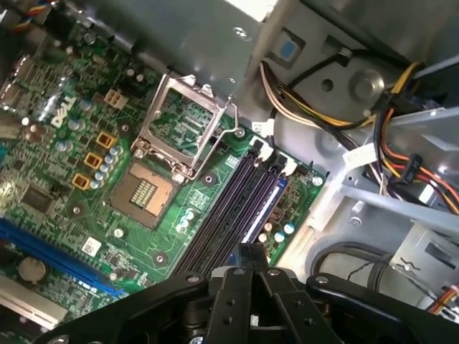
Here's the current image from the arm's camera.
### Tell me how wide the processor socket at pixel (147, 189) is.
0.041 m or so.

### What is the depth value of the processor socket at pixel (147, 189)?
Depth: 0.221 m.

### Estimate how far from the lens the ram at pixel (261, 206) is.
Maybe 0.219 m.

